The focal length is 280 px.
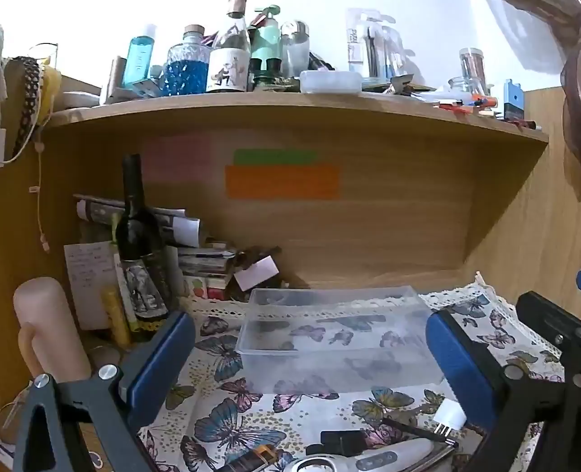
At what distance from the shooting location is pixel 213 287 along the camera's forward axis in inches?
16.89

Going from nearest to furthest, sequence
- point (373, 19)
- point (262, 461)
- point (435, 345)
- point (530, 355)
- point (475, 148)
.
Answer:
1. point (435, 345)
2. point (262, 461)
3. point (530, 355)
4. point (373, 19)
5. point (475, 148)

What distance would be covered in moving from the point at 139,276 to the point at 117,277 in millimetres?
88

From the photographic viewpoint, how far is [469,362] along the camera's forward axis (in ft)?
0.220

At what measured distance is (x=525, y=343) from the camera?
319mm

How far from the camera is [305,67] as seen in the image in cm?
35.9

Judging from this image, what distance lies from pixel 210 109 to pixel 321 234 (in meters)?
0.322

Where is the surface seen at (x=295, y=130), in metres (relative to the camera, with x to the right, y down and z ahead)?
(0.007, -0.189, 0.473)

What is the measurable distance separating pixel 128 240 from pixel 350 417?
0.345 meters

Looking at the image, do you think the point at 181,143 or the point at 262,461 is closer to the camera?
the point at 262,461

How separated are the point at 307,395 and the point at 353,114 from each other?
13.50 inches

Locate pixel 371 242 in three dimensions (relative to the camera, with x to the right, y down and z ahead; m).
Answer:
(0.162, 0.013, 0.539)

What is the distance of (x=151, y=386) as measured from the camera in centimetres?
7.0

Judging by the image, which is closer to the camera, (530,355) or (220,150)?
(530,355)

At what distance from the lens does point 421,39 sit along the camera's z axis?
1.445ft

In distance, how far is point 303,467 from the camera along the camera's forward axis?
0.576 feet

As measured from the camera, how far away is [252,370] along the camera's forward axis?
0.935 feet
